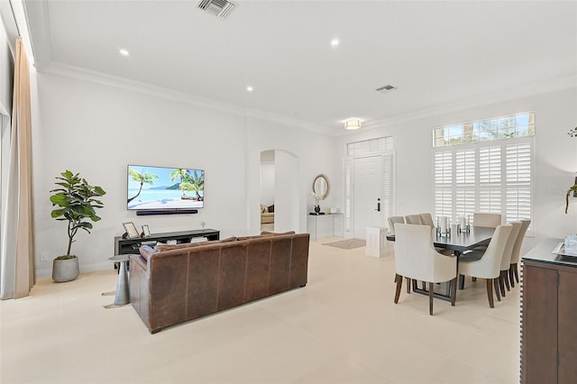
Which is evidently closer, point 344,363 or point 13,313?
point 344,363

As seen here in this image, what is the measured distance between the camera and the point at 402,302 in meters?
3.43

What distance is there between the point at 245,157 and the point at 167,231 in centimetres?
235

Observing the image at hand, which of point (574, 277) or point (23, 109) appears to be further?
point (23, 109)

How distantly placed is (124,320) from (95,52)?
3.56 meters

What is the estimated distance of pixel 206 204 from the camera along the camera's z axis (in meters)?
5.93

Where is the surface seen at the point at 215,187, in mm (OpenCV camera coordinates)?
(-1554, -86, 6082)

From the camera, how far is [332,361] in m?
2.22

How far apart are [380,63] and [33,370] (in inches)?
198

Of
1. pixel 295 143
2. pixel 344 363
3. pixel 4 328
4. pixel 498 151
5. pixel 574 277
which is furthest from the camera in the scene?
pixel 295 143

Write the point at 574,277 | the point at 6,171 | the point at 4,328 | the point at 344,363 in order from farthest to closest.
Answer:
1. the point at 6,171
2. the point at 4,328
3. the point at 344,363
4. the point at 574,277

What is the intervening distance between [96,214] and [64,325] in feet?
7.51

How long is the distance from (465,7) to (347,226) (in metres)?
6.22

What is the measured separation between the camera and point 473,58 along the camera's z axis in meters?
4.08

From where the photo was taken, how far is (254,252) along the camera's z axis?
3.30 meters

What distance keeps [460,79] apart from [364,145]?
3347 mm

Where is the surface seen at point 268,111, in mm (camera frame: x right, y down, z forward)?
(-479, -1904, 6785)

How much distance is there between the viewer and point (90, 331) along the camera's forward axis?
8.80 feet

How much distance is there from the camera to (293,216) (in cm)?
801

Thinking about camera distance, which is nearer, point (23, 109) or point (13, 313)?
point (13, 313)

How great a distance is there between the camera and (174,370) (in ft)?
6.86

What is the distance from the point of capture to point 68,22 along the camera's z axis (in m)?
3.31

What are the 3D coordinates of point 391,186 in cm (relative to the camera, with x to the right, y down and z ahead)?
(262, -15, 730)
